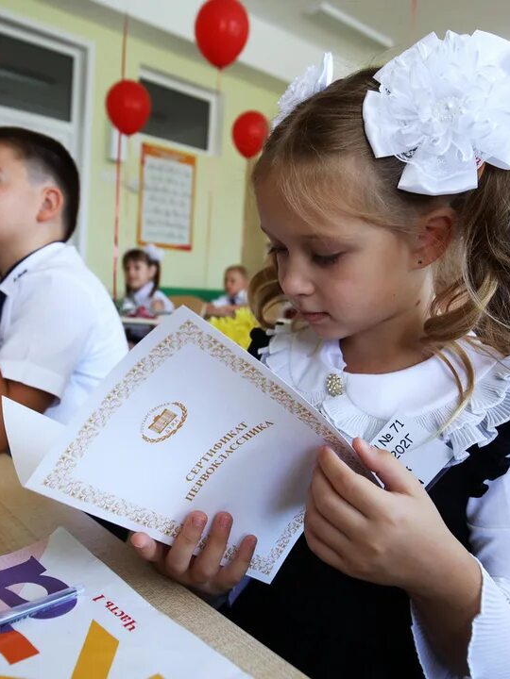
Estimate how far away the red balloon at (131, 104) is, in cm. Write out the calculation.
Endpoints: (128, 79), (128, 136)
Actual size ≈ 34.3 cm
Size in pixels = 136 − 79 = 57 px
Focal length ≈ 610 px
Depth = focal length × actual size / size in pixels = 610 × 34.3 / 57 = 367.1 cm
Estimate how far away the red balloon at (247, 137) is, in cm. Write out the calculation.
Endpoints: (250, 110), (249, 159)
Actual size ≈ 34.0 cm
Size in pixels = √((250 − 249)² + (159 − 110)²) = 49 px
Depth = focal length × actual size / size in pixels = 610 × 34.0 / 49 = 423.3 cm
